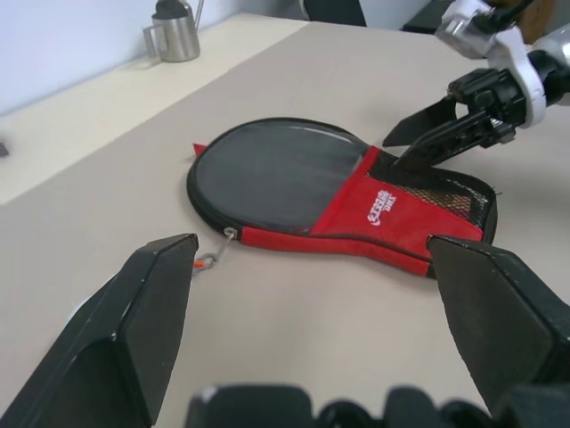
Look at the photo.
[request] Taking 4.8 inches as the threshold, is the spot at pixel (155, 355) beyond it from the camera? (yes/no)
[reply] No.
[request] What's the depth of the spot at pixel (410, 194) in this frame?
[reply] 12.4 inches.
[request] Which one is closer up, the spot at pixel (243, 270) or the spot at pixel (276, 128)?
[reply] The spot at pixel (243, 270).
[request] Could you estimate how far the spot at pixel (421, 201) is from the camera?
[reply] 12.2 inches.
